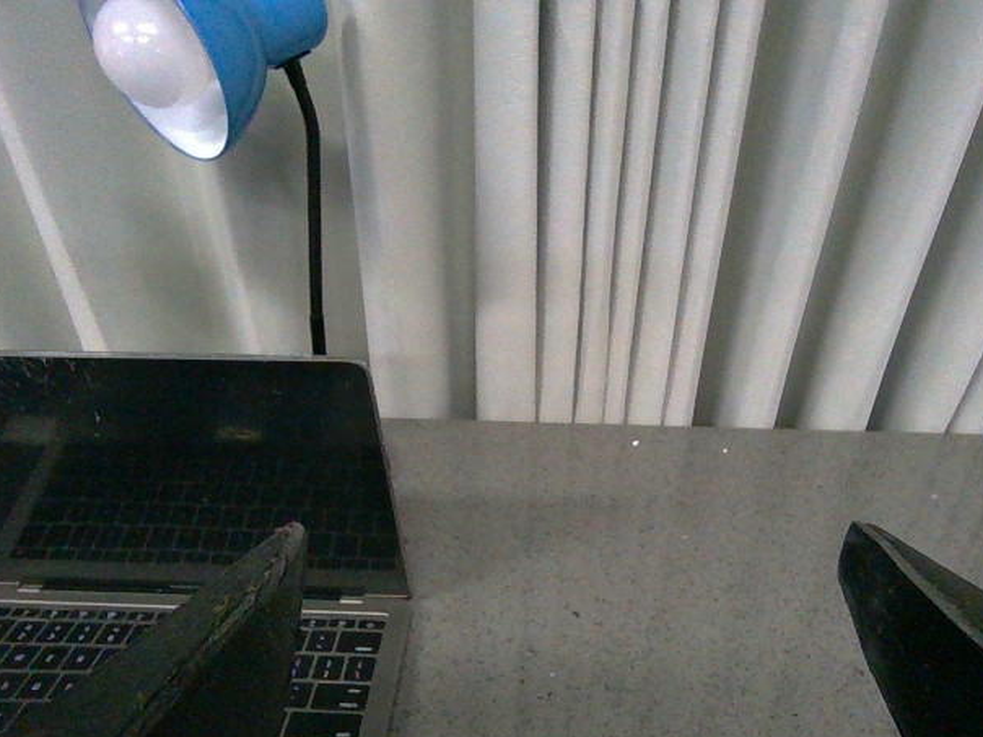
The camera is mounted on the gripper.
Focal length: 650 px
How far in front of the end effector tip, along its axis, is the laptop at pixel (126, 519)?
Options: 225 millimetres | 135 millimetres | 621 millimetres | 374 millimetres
225 millimetres

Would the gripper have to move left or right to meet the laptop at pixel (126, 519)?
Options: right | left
left

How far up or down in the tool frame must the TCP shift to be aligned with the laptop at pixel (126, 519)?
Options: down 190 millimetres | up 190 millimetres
down 190 millimetres

